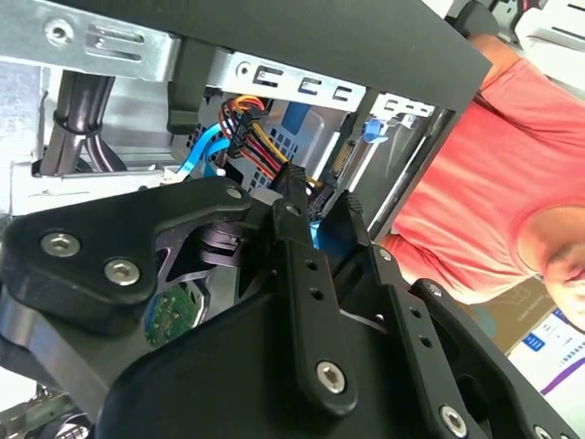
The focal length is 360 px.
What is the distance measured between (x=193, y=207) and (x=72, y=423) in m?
0.364

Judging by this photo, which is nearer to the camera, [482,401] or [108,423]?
[108,423]

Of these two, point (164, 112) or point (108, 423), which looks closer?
point (108, 423)

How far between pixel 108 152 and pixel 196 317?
0.249 meters

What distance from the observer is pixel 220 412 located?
0.057 m

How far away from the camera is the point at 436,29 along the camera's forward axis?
162 mm

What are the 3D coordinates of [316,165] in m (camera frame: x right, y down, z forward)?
(0.015, -0.031, 0.217)

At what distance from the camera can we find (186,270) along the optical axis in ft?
0.357

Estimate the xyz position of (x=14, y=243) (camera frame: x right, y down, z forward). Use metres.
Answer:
(-0.049, 0.005, 0.063)

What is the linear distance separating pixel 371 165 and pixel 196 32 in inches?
8.84

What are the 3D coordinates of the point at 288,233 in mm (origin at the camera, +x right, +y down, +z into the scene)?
(-1, 5, 107)

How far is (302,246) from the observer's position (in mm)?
98

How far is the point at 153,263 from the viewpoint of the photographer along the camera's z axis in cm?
7.4

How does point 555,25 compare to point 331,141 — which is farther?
point 555,25

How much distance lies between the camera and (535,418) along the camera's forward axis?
0.080 metres

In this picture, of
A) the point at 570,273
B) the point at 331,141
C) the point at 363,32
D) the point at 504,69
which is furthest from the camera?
the point at 504,69

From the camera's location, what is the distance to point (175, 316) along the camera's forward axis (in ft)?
1.217

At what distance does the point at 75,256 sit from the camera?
0.066m

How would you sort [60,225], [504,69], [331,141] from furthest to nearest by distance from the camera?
[504,69] → [331,141] → [60,225]

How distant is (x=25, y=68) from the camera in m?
0.075

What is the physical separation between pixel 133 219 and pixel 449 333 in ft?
0.299

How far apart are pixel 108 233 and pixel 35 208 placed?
36 millimetres

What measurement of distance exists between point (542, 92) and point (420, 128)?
580 millimetres
